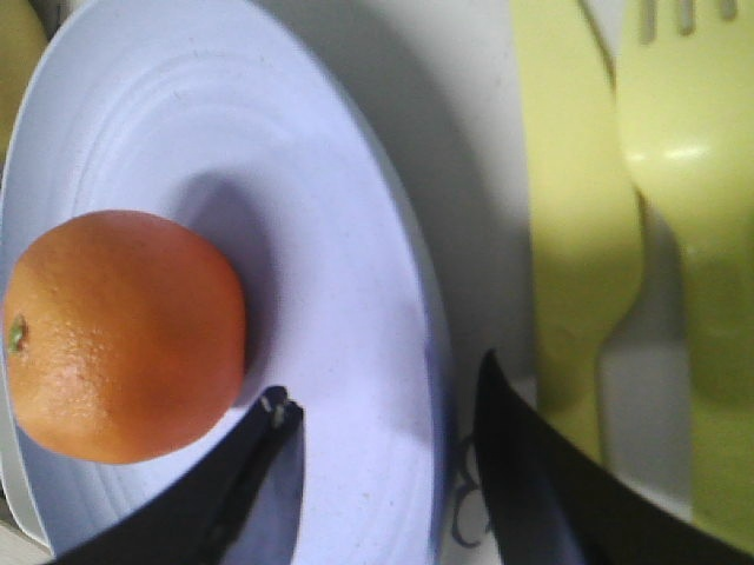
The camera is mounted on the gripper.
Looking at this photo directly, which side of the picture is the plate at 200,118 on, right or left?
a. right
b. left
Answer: b.
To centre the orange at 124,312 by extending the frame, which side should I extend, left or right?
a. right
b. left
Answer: b.
